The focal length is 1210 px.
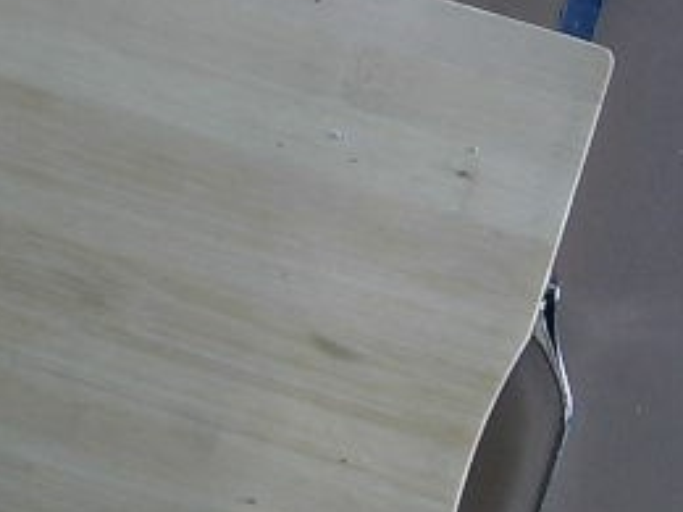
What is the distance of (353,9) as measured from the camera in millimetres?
331

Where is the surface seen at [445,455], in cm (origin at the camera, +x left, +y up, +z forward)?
(-2.9, -5.5, 33.5)

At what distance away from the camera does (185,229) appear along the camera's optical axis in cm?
33.4

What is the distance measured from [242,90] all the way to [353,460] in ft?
0.35

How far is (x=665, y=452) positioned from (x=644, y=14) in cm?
12.3

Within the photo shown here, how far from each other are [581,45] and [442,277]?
0.242ft

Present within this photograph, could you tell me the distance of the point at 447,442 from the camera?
0.33m

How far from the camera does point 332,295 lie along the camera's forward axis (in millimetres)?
333

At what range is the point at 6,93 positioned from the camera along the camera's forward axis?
0.34m

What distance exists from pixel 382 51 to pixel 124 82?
0.234 ft

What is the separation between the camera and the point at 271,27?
1.089ft

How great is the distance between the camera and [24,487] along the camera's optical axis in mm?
338

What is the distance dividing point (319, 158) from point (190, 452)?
0.09 meters

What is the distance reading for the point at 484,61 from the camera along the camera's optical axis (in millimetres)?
330

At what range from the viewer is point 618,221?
34.0 cm

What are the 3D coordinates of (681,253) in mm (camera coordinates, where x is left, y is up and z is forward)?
(-95, 1, 339)

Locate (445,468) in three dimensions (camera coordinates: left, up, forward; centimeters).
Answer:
(-2.9, -5.8, 33.5)

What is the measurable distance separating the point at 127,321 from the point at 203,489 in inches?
2.00
